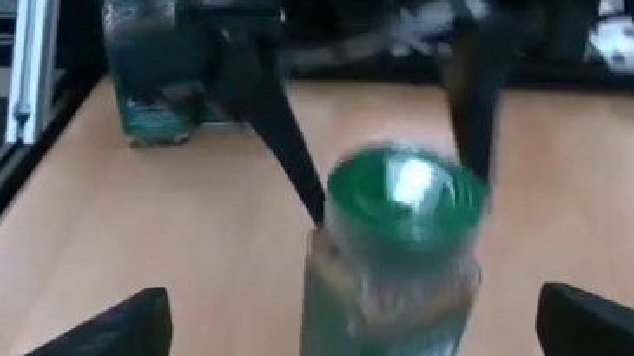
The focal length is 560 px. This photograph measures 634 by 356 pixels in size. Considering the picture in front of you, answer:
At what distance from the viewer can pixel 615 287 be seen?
27.6 centimetres

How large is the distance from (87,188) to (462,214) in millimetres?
243

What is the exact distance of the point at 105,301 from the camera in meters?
0.256

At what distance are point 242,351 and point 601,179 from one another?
246 mm

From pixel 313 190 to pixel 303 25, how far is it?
6.4cm

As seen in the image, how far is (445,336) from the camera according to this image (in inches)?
7.04

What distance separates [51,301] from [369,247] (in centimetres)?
17.4

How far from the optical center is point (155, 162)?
13.72 inches

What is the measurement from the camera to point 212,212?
0.311 m

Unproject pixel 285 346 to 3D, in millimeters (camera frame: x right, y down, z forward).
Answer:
(-14, 73, 240)

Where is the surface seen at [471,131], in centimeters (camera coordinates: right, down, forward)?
(6.2, -1.8, 23.1)

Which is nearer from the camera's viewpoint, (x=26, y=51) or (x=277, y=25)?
(x=277, y=25)

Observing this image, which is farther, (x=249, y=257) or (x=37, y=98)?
(x=37, y=98)

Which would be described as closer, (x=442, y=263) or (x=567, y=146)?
(x=442, y=263)

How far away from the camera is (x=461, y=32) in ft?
0.738

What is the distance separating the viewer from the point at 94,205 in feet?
1.027

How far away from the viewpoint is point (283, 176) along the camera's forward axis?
34.3cm

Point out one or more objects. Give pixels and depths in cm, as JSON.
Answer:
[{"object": "jar", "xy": [395, 292], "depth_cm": 16.1}]
